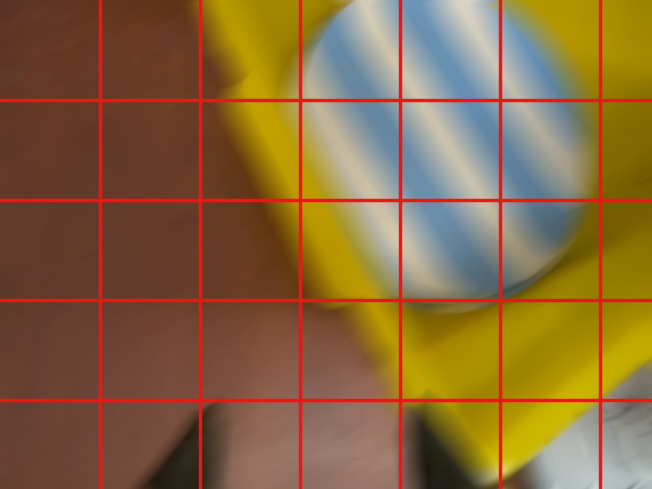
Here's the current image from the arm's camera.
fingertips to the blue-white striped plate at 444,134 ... 19 cm.
